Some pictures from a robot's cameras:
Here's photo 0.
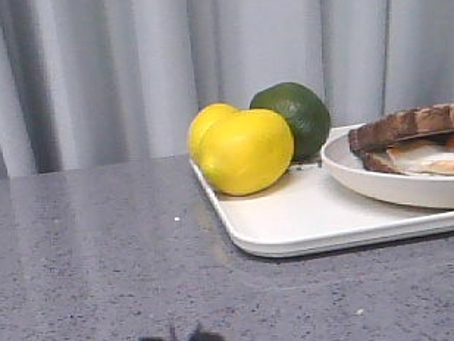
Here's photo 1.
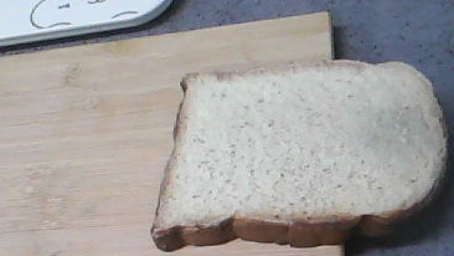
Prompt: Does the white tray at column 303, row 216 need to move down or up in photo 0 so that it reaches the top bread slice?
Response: up

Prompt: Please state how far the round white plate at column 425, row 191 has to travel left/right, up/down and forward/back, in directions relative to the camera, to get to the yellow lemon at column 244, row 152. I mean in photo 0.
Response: left: 10.4 cm, up: 3.2 cm and forward: 8.0 cm

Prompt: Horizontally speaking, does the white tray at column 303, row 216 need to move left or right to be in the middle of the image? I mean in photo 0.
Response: left

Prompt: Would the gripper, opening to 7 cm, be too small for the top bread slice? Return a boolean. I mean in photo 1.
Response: true

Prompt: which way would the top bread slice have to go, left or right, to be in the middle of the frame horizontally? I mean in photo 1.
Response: left

